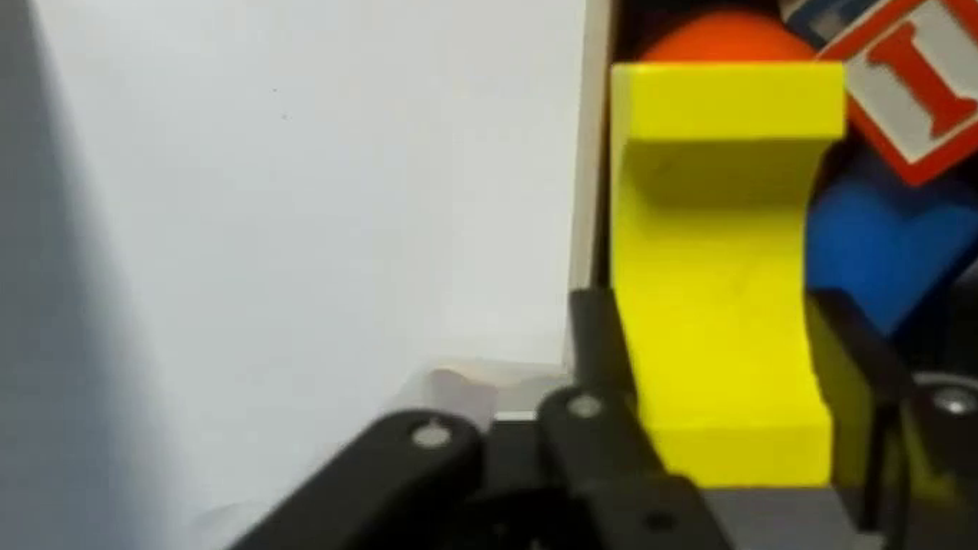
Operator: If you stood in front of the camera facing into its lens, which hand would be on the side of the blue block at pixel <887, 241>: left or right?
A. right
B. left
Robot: B.
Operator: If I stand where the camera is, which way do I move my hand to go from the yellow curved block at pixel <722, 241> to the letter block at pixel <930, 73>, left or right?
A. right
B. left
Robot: A.
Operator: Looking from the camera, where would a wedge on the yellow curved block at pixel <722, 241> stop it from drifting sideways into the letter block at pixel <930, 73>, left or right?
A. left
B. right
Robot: B.
